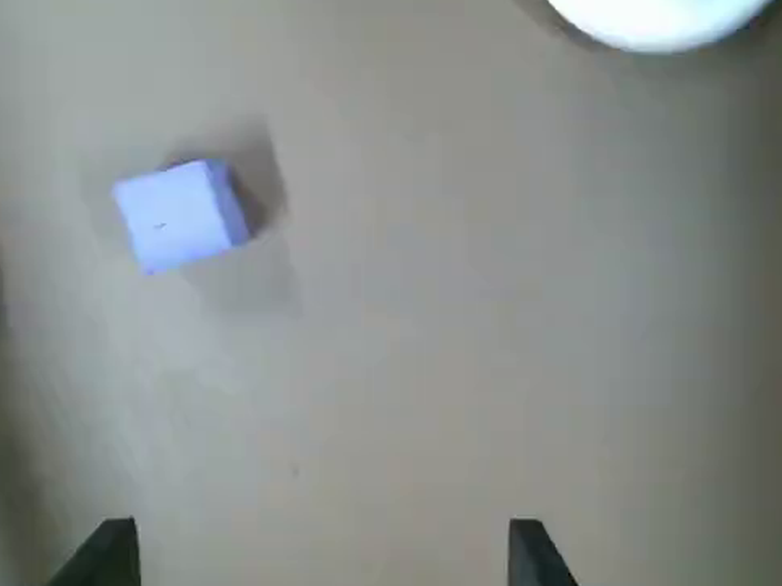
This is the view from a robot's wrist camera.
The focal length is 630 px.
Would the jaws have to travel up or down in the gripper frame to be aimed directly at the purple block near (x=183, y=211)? up
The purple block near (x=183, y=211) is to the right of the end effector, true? No
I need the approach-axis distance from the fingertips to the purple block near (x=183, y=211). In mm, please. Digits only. 235
